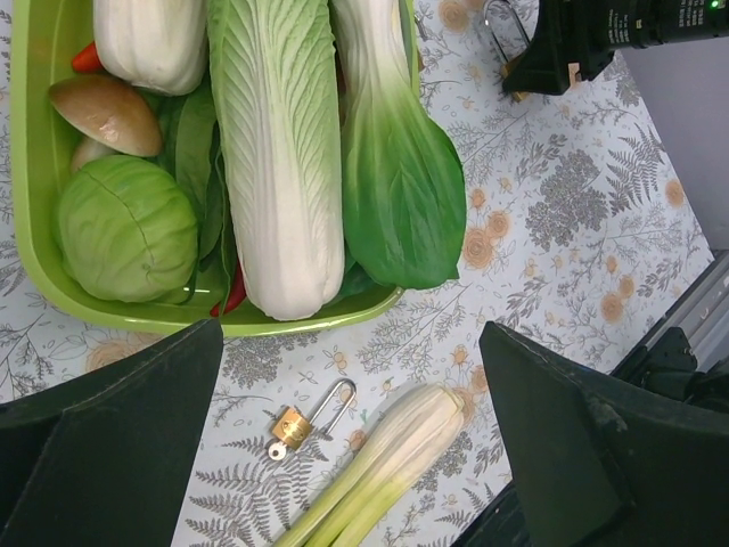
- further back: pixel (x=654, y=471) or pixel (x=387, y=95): pixel (x=387, y=95)
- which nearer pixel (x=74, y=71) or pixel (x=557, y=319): pixel (x=74, y=71)
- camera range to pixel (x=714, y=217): 67 cm
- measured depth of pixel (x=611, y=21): 40 cm
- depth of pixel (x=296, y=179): 26 cm
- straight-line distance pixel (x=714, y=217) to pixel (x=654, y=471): 79 cm
